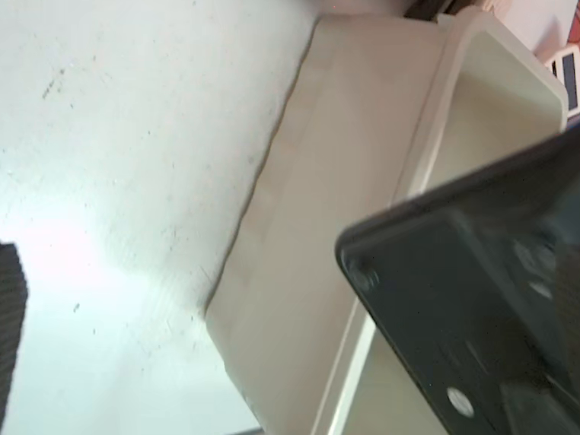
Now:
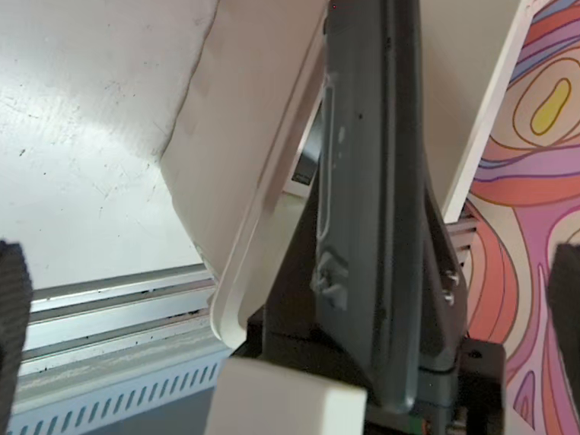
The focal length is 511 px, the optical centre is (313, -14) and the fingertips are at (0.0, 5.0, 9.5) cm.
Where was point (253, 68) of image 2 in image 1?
[325, 212]
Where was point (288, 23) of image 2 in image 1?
[365, 166]
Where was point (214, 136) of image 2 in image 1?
[277, 285]
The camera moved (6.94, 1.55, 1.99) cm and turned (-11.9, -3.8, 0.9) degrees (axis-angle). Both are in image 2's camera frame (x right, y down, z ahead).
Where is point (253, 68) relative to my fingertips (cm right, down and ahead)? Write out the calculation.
Same point in image 1: (325, 212)
Lens distortion: small
With the camera's turn undone = (325, 212) rotated by (11.9, 3.8, -0.9) degrees = (360, 94)
Disparity in x = 360 - 253 = 107 px
Pixels from centre = 360 - 313 = 47 px
Depth = (focal length × move right - pixels from centre × move ahead) / disparity = (511 × 6.94 - 47 × 1.99) / 107 = (3546.34 - 93.53) / 107 = 3452.81 / 107 = 32.3 cm
Right of the camera ≈ -3.8 cm
Down from the camera ≈ 4.9 cm
From the fingertips = (right, down, depth) - fingertips = (-3.8, 4.9, 32.3) - (0.0, 5.0, 9.5) = (-3.8, -0.1, 22.8) cm
Would closing now pinch that exact spot? no
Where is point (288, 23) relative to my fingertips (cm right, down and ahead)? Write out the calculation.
Same point in image 1: (365, 166)
Lens distortion: small
With the camera's turn undone = (365, 166) rotated by (11.9, 3.8, -0.9) degrees = (398, 53)
Disparity in x = 398 - 288 = 110 px
Pixels from centre = 398 - 313 = 85 px
Depth = (focal length × move right - pixels from centre × move ahead) / disparity = (511 × 6.94 - 85 × 1.99) / 110 = (3546.34 - 169.15) / 110 = 3377.19 / 110 = 30.7 cm
Right of the camera = (x - centre x) × depth / focal length = (288 - 313) × 30.7 / 511 = -1.5 cm
Down from the camera = (y - centre y) × depth / focal length = (23 - (-14)) × 30.7 / 511 = 2.2 cm
From the fingertips = (right, down, depth) - fingertips = (-1.5, 2.2, 30.7) - (0.0, 5.0, 9.5) = (-1.5, -2.8, 21.2) cm
Would closing now pinch that exact spot? no
